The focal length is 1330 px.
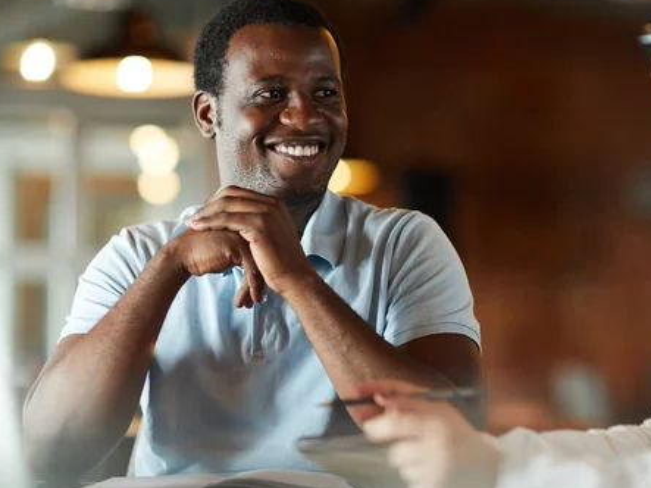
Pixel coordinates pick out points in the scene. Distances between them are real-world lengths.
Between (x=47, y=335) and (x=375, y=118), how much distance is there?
8.43ft

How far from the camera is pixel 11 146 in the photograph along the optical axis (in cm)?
774

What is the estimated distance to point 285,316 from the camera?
7.28 feet

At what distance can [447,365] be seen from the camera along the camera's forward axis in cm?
213

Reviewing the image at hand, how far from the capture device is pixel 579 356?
9036 mm

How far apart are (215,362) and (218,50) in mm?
565

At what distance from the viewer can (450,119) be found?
28.7ft

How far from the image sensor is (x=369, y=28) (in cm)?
855

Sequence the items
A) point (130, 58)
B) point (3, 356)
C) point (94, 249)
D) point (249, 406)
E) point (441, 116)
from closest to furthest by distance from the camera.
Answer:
point (3, 356)
point (249, 406)
point (130, 58)
point (94, 249)
point (441, 116)

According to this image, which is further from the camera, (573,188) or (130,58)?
(573,188)

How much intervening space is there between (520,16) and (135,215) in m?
3.02

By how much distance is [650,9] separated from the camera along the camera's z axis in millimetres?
8866

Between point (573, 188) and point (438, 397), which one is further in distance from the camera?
point (573, 188)

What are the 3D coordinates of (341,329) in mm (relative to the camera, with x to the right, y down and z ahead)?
(24, 129, 1992)

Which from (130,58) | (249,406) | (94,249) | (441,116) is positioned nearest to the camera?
(249,406)

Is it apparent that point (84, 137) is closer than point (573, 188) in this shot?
Yes

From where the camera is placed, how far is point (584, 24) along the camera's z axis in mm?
9110

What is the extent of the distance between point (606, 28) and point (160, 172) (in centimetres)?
337

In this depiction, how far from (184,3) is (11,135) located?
126 centimetres

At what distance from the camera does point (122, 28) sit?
14.4 feet

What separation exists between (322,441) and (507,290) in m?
7.65

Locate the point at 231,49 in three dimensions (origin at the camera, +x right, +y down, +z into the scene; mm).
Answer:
(-165, -341, 2330)

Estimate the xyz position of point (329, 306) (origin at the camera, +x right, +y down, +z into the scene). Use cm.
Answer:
(1, 9, 201)
